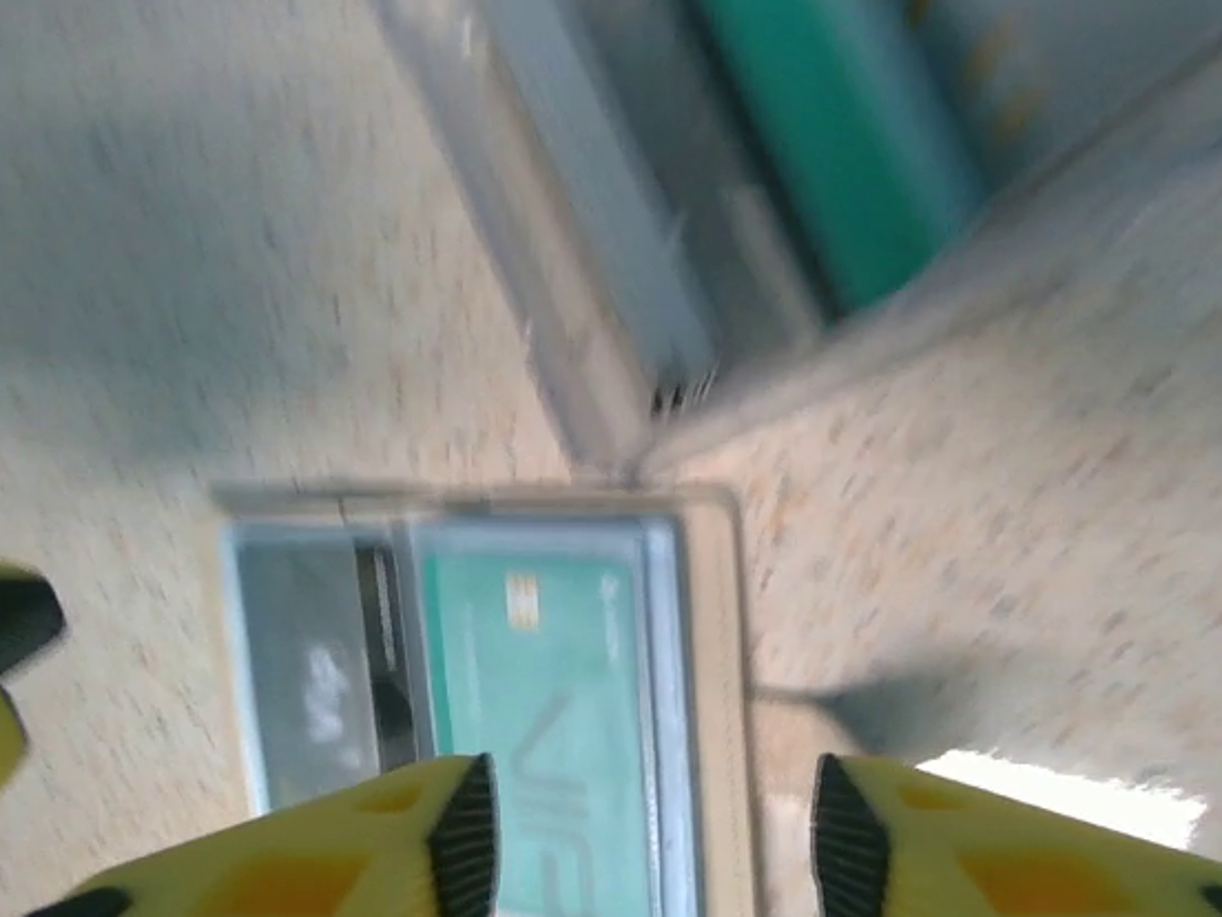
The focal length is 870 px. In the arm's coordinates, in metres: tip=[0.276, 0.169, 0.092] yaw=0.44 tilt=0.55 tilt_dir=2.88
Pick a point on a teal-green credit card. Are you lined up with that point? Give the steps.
Teal-green credit card: at (534, 634)
Going straight down, the gripper lands at: (839, 605)
Error right in the image ~ -0.065 m
Error up in the image ~ -0.010 m
Image right, in the arm's axes = (cos(yaw), sin(yaw)) = (cos(0.44), sin(0.44)) = (0.905, 0.426)
Image up, in the arm's axes = (-sin(yaw), cos(yaw)) = (-0.426, 0.905)
Move = error right * image right + error up * image up = -0.065 * (0.905, 0.426) + (-0.010) * (-0.426, 0.905) = (-0.055, -0.037) m
Target = tip + move = (0.276, 0.169) + (-0.055, -0.037) = (0.221, 0.132) m
Distance to move = sqrt((-0.055)**2 + (-0.037)**2) = 0.066 m
Lined up (within 0.02 m)? 0.066 >= 0.02, so no
